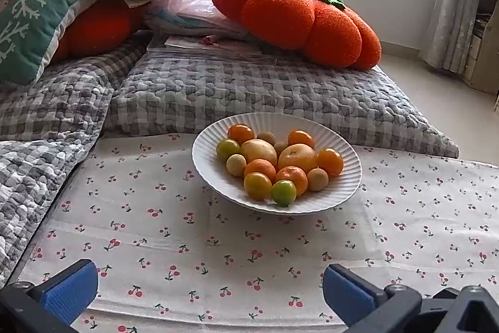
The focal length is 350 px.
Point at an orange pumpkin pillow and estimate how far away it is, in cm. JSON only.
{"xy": [293, 14], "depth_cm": 53.8}
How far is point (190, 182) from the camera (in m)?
0.45
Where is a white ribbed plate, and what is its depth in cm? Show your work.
Position in the image: (209, 166)
Edges: (192, 153), (361, 174)
Apparent span = √((361 − 192)² + (174 − 153)²) = 170 px
True span ≈ 21.1 cm
Distance = focal length × true span / apparent span = 350 × 21.1 / 170 = 43.4 cm
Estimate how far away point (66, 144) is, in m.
0.45
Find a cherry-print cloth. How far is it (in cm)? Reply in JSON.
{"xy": [203, 277], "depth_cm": 33.8}
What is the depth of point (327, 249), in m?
0.37
